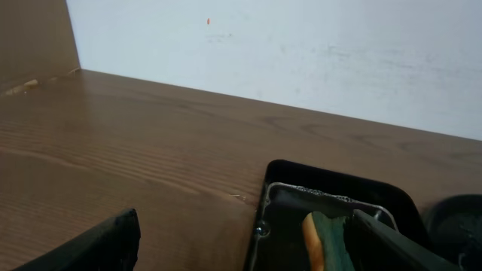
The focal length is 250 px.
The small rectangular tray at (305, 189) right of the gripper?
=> yep
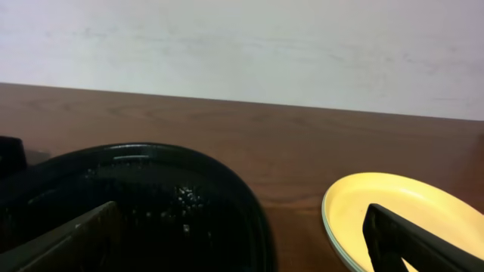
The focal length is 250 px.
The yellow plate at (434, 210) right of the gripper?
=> yep
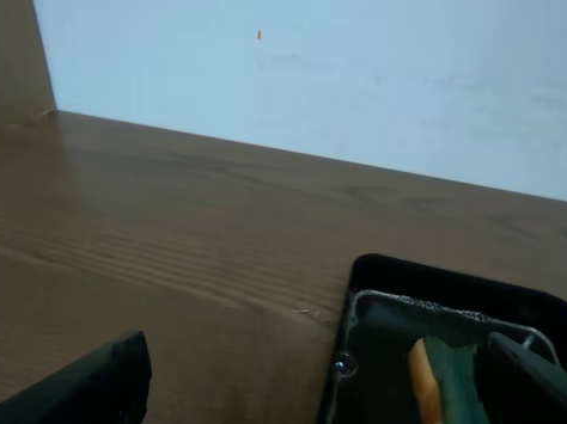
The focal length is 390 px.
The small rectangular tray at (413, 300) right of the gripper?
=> yep
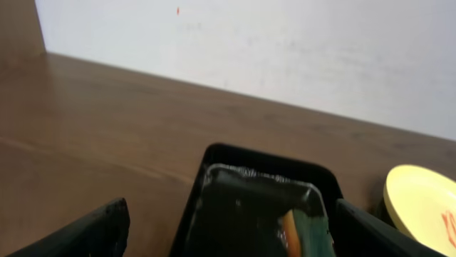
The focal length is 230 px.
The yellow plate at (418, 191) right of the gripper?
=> yep
